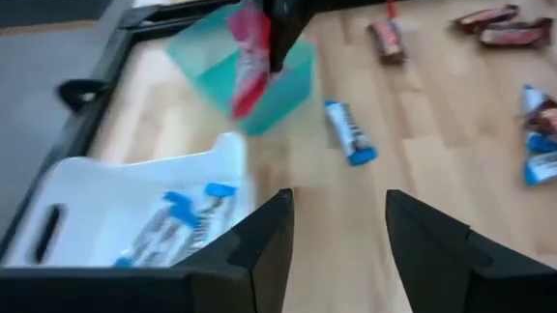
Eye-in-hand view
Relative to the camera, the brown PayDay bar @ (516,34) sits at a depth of 412 mm.
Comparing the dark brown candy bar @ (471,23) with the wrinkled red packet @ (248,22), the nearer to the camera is the wrinkled red packet.
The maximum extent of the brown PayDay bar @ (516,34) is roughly 91 mm.
